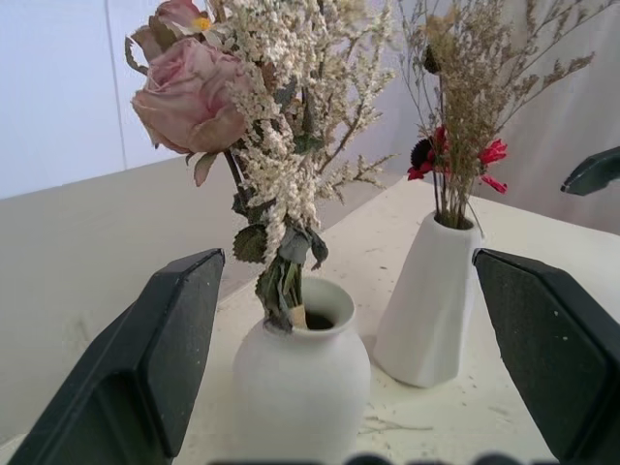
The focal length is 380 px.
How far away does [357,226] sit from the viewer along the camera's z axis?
1.929 ft

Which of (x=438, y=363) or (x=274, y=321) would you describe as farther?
(x=438, y=363)

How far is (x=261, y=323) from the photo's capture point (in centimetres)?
21.0

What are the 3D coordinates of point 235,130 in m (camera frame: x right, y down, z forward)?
(-0.028, -0.039, 0.140)

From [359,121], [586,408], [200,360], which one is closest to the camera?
[586,408]

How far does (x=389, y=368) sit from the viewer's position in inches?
12.85

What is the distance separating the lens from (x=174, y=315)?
70 millimetres

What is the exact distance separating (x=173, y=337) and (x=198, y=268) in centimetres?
1.9

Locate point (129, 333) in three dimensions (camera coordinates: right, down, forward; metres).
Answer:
(-0.031, 0.017, 0.064)

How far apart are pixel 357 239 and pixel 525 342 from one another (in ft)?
1.538

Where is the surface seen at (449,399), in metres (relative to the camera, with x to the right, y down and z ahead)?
(0.114, 0.137, 0.315)

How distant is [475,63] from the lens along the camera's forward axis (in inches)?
8.79

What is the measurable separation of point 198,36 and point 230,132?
0.126 ft

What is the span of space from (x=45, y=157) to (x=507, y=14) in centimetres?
60.1

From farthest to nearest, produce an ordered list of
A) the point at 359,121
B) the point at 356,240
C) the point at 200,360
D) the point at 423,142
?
1. the point at 356,240
2. the point at 423,142
3. the point at 359,121
4. the point at 200,360

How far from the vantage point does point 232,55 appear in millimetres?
134

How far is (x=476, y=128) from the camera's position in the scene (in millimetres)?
241

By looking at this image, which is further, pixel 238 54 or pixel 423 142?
pixel 423 142

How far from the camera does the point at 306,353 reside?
0.183 meters

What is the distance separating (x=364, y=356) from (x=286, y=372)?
0.166 ft

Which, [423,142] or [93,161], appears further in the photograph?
[93,161]

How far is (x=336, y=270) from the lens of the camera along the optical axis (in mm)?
471

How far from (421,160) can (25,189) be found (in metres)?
0.556
